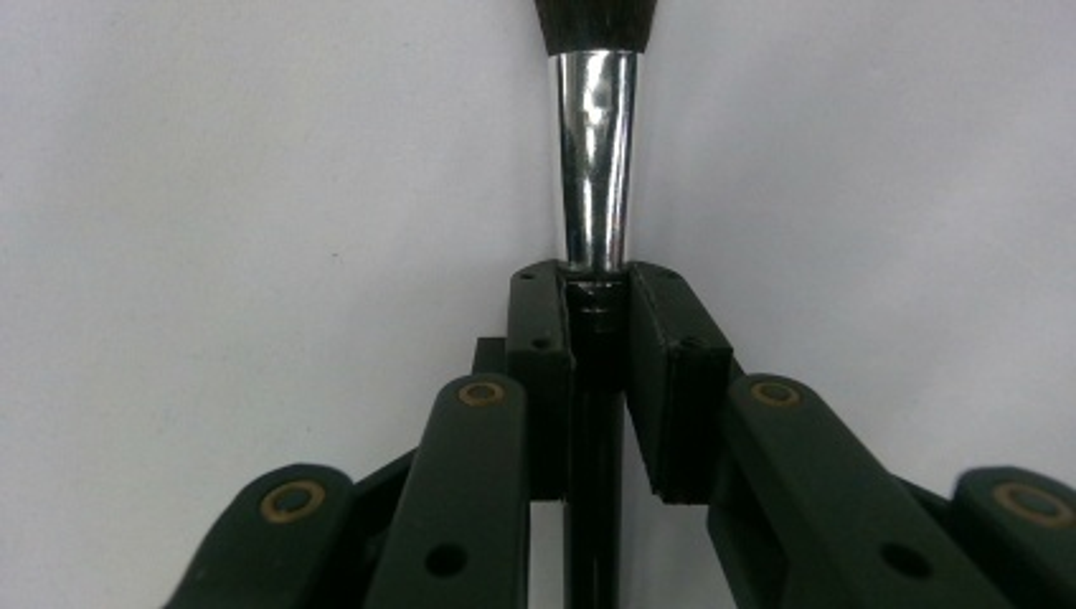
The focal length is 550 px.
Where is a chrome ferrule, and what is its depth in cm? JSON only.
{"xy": [595, 74], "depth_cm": 7.8}
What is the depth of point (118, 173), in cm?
10.4
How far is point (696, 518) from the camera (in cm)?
12.0
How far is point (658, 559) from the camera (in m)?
0.12
